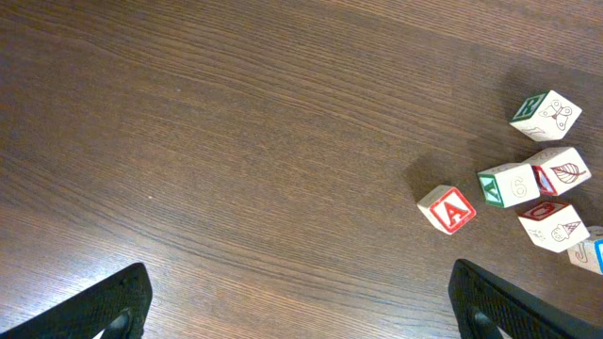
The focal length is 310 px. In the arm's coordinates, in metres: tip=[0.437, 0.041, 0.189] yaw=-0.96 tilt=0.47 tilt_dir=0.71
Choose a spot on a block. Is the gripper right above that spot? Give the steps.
Block: pixel (547, 114)
Spot straight below the gripper: (311, 209)
Gap right in the image ~ 0.194 m
Gap up in the image ~ 0.084 m
Image right, in the arm's axes = (cos(yaw), sin(yaw)) = (cos(-0.96), sin(-0.96)) = (0.574, -0.819)
Image up, in the arm's axes = (-sin(yaw), cos(yaw)) = (0.819, 0.574)
Move = gap right * image right + gap up * image up = 0.194 * (0.574, -0.819) + 0.084 * (0.819, 0.574) = (0.180, -0.111) m
Target = tip + move = (0.437, 0.041) + (0.180, -0.111) = (0.617, -0.070) m
Distance to move = sqrt(0.180**2 + (-0.111)**2) = 0.211 m
Lined up (within 0.02 m)? 0.211 >= 0.02, so no
